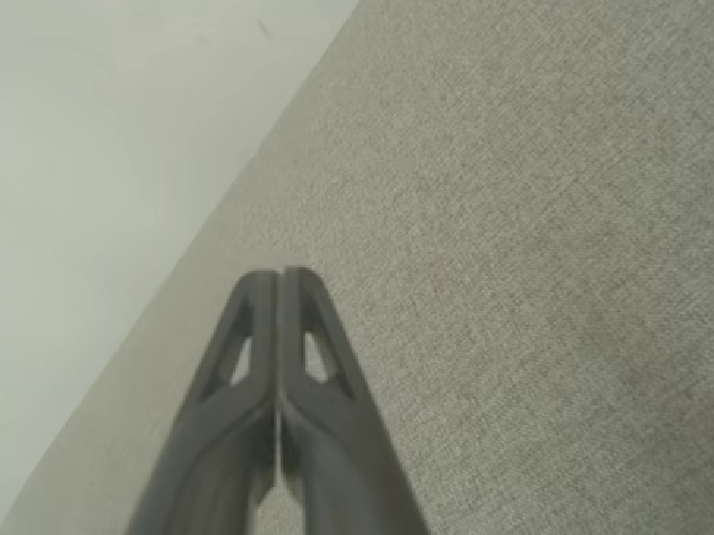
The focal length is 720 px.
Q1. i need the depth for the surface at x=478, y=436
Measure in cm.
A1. 21.2 cm

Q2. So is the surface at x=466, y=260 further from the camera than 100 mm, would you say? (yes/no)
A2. yes

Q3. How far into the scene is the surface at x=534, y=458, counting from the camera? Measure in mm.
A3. 195 mm

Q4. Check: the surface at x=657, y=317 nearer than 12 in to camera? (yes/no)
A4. yes

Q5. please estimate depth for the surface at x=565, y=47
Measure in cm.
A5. 24.9 cm

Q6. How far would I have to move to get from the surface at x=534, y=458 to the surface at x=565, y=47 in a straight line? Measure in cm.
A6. 13.8 cm

